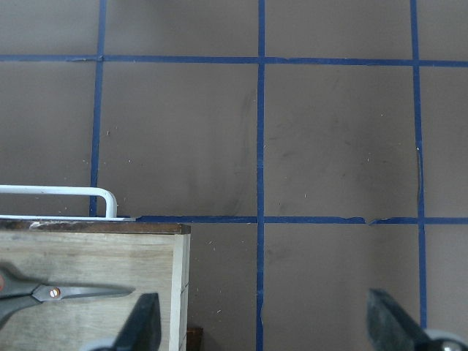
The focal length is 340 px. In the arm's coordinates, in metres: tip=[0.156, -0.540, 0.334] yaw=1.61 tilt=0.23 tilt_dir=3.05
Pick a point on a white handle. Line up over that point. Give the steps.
White handle: pixel (5, 189)
Spot straight below the gripper: (239, 245)
Error right in the picture ≈ -0.243 m
Error up in the picture ≈ 0.075 m
Picture right, in the arm's axes = (cos(yaw), sin(yaw)) = (cos(1.61), sin(1.61)) = (-0.039, 0.999)
Picture up, in the arm's axes = (-sin(yaw), cos(yaw)) = (-0.999, -0.039)
Move = error right × picture right + error up × picture up = -0.243 × (-0.039, 0.999) + 0.075 × (-0.999, -0.039) = (-0.065, -0.246) m
Target = tip + move = (0.156, -0.540) + (-0.065, -0.246) = (0.091, -0.786) m
Length of the move = √((-0.065)² + (-0.246)²) = 0.254 m
Already lined up (within 0.02 m)? 0.254 ≥ 0.02, so no
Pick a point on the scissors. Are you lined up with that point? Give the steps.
Scissors: pixel (20, 292)
Spot straight below the gripper: (239, 245)
Error right in the picture ≈ -0.237 m
Error up in the picture ≈ -0.033 m
Picture right, in the arm's axes = (cos(yaw), sin(yaw)) = (cos(1.61), sin(1.61)) = (-0.039, 0.999)
Picture up, in the arm's axes = (-sin(yaw), cos(yaw)) = (-0.999, -0.039)
Move = error right × picture right + error up × picture up = -0.237 × (-0.039, 0.999) + (-0.033) × (-0.999, -0.039) = (0.042, -0.235) m
Target = tip + move = (0.156, -0.540) + (0.042, -0.235) = (0.198, -0.775) m
Length of the move = √(0.042² + (-0.235)²) = 0.239 m
Lined up (within 0.02 m)? 0.239 ≥ 0.02, so no
